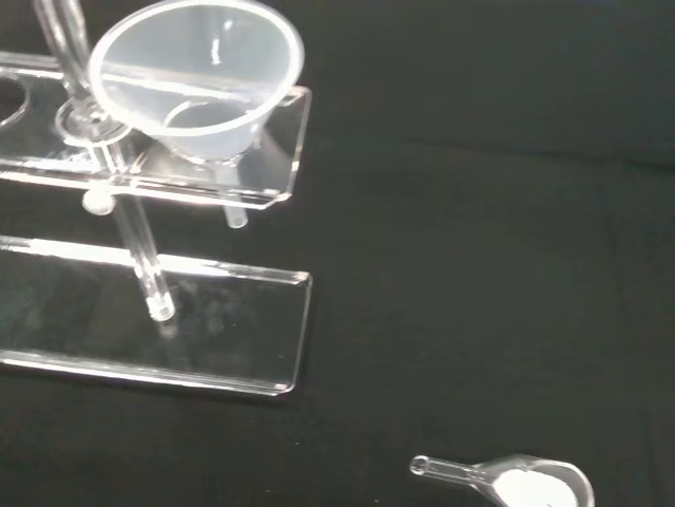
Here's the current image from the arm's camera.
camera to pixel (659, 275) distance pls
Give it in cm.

Approx. 50.6 cm

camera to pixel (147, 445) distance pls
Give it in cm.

Approx. 40.5 cm

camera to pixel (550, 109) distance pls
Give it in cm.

Approx. 61.8 cm

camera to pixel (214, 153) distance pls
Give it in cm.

Approx. 28.9 cm

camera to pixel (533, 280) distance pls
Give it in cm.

Approx. 49.6 cm

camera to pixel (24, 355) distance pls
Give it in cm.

Approx. 43.7 cm

